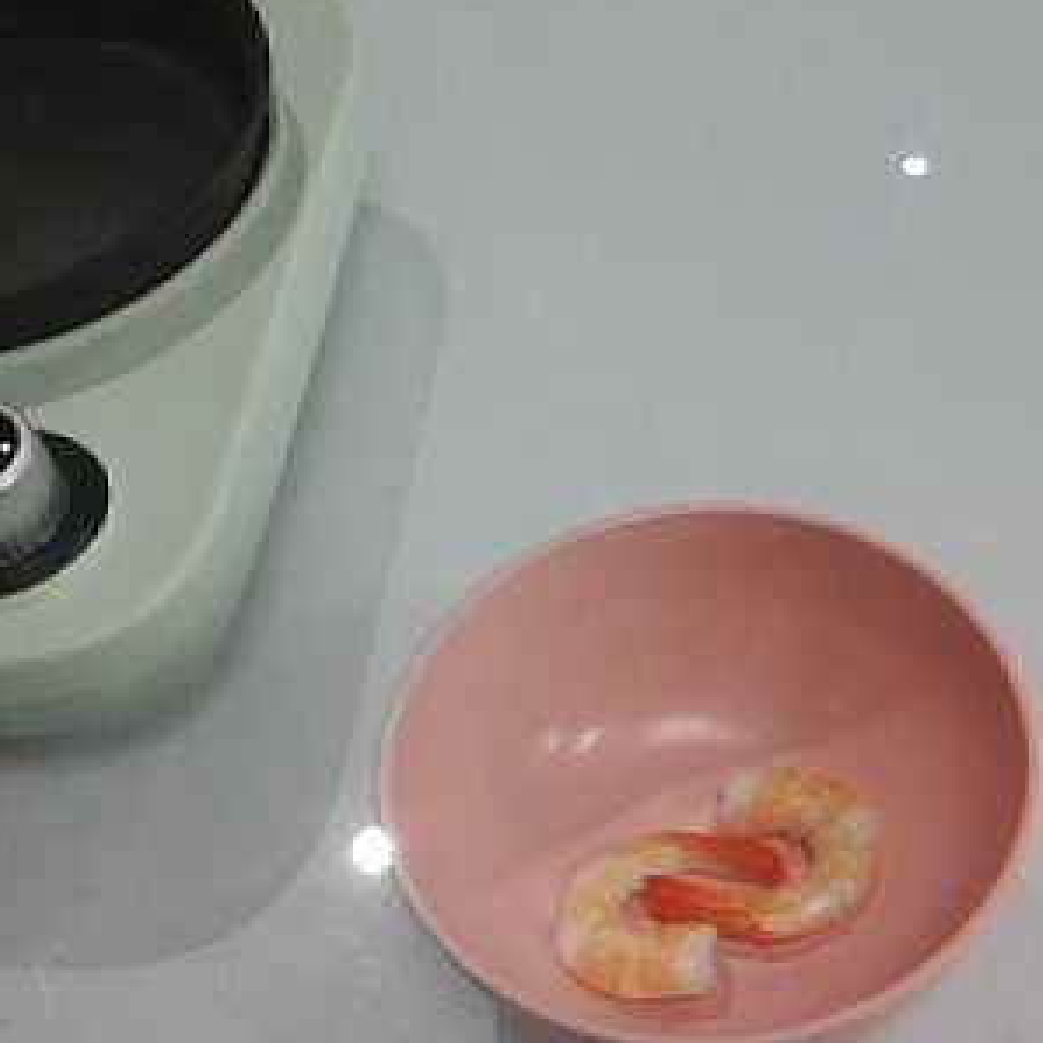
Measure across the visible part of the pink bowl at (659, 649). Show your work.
Real size ≈ 13.4 cm
Opposite edges: (379, 778), (1034, 778)
Size in the image = 1034 - 379 = 655 px
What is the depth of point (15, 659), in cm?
37.1
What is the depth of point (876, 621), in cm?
39.2
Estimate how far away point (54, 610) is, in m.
0.376
